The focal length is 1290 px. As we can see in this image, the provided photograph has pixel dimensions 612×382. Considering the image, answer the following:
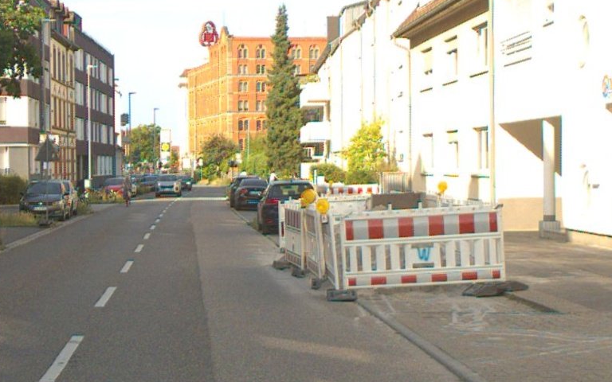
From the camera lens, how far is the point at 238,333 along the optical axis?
509 inches

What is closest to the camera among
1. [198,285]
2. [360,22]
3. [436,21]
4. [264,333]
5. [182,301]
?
[264,333]

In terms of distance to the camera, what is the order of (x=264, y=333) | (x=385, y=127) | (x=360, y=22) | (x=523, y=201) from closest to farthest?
(x=264, y=333) → (x=523, y=201) → (x=385, y=127) → (x=360, y=22)

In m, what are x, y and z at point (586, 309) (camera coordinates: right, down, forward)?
(3.09, 1.24, 14.52)

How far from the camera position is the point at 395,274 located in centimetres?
1730

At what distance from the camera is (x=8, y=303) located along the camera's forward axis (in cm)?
1624

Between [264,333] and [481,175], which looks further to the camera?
[481,175]

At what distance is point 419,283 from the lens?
17.8 m

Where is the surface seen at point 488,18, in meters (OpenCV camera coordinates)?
(4.94, -4.49, 35.54)

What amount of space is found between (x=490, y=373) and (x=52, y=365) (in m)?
3.61

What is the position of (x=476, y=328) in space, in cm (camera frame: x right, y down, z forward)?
(173, 134, 1338)

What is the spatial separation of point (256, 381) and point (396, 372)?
50.4 inches

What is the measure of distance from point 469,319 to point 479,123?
23133 mm

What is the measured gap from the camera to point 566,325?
13.4 metres

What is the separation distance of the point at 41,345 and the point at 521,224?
23300mm

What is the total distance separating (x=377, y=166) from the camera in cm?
5876

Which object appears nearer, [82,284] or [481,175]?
[82,284]

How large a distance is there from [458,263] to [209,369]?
8.90 m

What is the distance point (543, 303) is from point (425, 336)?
3373mm

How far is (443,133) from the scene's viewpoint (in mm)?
41442

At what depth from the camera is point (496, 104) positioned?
110 feet

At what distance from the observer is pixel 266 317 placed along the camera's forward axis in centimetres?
1463
